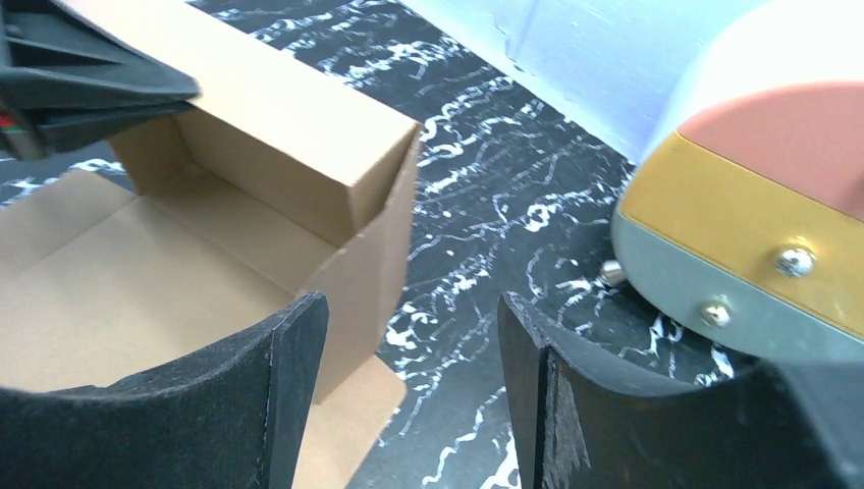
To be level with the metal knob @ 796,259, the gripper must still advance 0.095 metres.
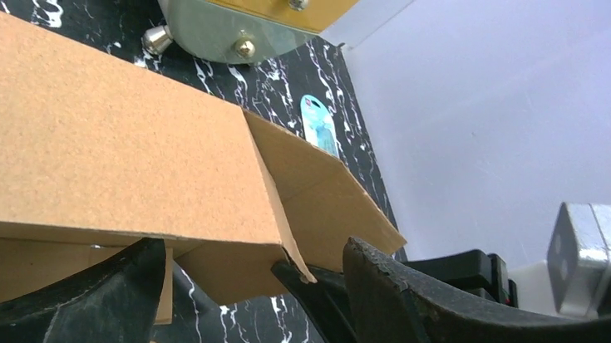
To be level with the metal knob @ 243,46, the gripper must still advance 0.291 metres.
